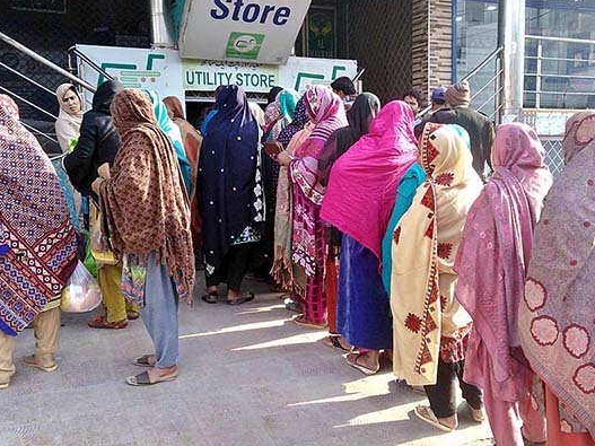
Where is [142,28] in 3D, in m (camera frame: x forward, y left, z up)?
(9.64, 2.35, 2.96)

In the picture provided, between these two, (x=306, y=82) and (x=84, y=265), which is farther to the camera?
(x=306, y=82)

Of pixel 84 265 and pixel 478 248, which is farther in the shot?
pixel 84 265

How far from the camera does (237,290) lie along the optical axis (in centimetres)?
494

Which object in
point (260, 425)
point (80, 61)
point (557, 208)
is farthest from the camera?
point (80, 61)

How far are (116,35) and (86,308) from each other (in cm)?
683

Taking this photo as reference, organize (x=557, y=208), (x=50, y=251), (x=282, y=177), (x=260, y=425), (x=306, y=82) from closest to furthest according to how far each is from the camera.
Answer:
(x=557, y=208)
(x=260, y=425)
(x=50, y=251)
(x=282, y=177)
(x=306, y=82)

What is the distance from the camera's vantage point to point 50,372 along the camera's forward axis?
360cm

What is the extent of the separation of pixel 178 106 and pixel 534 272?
3964mm

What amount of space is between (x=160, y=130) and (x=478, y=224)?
176 centimetres

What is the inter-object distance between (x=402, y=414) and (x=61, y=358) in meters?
2.11

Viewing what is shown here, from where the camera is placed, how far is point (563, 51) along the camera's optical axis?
975cm

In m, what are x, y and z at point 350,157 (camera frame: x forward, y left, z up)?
(3.28, -0.28, 0.35)

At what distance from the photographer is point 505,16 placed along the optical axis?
22.0 feet

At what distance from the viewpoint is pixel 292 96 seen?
202 inches

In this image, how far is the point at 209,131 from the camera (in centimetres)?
477

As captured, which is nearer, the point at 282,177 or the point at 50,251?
the point at 50,251

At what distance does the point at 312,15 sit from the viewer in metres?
9.92

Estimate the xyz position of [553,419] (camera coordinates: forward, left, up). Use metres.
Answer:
(2.19, -0.94, -0.72)

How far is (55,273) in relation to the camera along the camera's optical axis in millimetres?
3485

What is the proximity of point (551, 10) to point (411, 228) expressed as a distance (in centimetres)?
836

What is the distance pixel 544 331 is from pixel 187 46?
5482 mm

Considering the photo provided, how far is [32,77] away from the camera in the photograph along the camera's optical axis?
8839 millimetres
